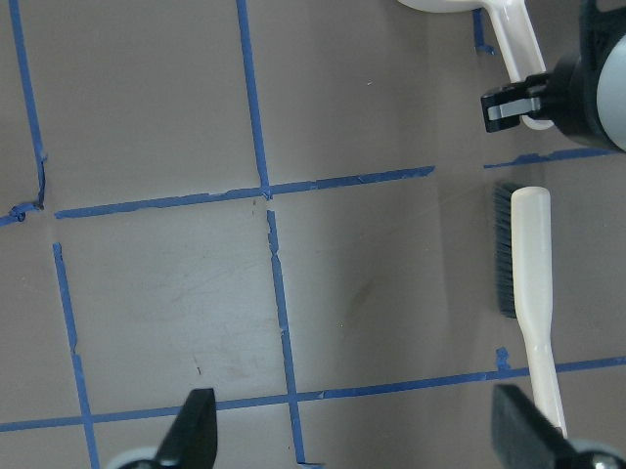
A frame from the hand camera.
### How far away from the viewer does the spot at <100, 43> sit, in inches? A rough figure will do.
About 18 in.

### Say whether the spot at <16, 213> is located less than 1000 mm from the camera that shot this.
Yes.

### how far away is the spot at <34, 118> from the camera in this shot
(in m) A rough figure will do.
About 0.48 m.

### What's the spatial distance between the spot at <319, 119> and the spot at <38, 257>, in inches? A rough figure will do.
About 14 in.

